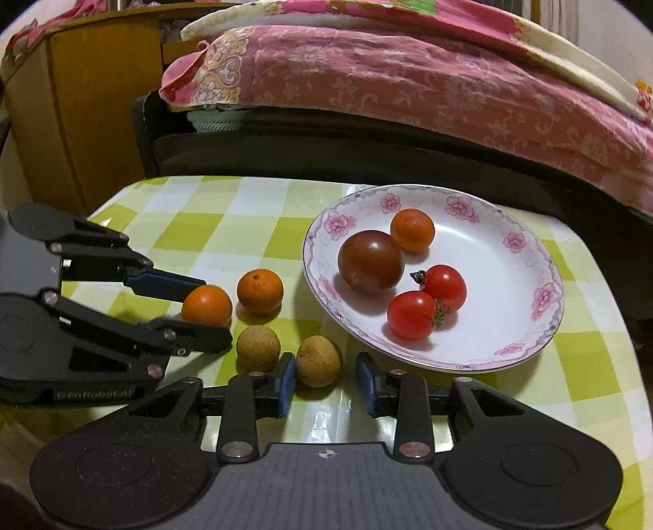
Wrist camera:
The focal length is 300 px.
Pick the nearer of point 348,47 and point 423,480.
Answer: point 423,480
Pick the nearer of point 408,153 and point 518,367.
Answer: point 518,367
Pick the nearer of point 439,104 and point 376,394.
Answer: point 376,394
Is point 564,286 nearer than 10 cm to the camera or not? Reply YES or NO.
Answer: NO
